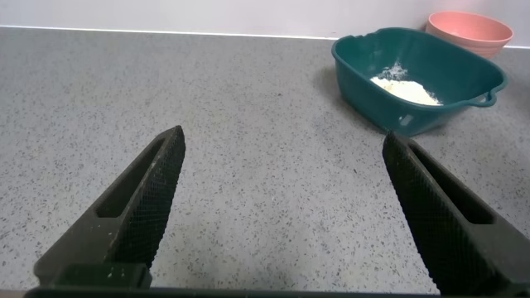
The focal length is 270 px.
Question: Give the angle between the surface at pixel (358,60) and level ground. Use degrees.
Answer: 62 degrees.

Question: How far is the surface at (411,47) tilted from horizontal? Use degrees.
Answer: 72 degrees.

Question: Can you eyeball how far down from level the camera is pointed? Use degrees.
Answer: 46 degrees.

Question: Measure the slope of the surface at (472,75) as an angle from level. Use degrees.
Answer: 74 degrees.

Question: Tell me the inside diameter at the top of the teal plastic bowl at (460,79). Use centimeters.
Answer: 20.5 centimetres.

